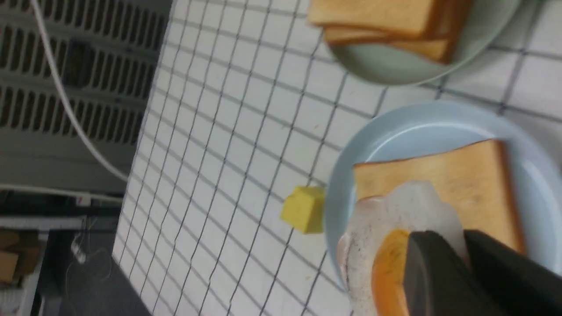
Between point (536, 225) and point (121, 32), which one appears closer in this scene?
point (536, 225)

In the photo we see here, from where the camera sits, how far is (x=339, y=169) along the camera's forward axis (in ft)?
1.143

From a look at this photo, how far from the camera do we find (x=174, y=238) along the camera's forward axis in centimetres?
58.3

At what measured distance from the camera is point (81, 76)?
832 millimetres

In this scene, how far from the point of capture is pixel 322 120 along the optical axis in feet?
1.303

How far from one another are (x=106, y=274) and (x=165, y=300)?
1362 mm

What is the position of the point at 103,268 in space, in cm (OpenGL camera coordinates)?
(-83.4, -46.2, -179.3)

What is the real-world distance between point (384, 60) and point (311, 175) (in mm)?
130

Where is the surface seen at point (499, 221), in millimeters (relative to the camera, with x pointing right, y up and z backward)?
(133, -36, -254)

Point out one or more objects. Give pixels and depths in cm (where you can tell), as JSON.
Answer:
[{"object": "toast", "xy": [439, 180]}, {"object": "egg", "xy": [394, 219], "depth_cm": 15.0}]

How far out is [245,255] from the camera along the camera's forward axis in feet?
1.523

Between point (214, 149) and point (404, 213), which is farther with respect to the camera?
point (214, 149)

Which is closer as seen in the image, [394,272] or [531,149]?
[394,272]

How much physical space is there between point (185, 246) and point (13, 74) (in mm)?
530

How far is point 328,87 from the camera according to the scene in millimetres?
397

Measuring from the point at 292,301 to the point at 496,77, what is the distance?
273 millimetres

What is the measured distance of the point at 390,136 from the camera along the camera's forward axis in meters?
0.333

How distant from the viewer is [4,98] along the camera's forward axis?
0.784m
